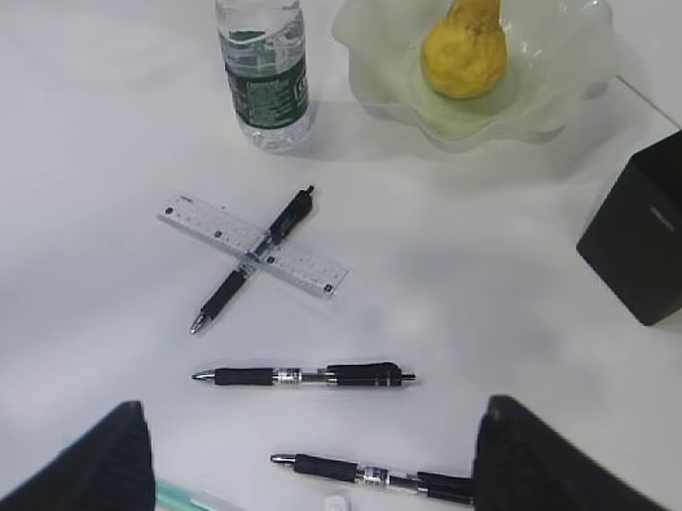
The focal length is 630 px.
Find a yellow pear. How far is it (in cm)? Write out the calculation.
Pixel: (463, 56)
Endpoints: (422, 48), (505, 48)
Apparent span = 505 − 422 = 83 px
Physical span ≈ 6.3 cm
Distance = focal length × physical span / apparent span = 630 × 6.3 / 83 = 47.8 cm
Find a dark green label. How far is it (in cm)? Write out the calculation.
Pixel: (271, 101)
Endpoints: (233, 100), (307, 90)
Apparent span = √((307 − 233)² + (100 − 90)²) = 75 px
Physical span ≈ 5.7 cm
Distance = focal length × physical span / apparent span = 630 × 5.7 / 75 = 47.9 cm
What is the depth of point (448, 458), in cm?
39.4
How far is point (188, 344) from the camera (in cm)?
44.1
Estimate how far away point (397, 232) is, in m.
0.476
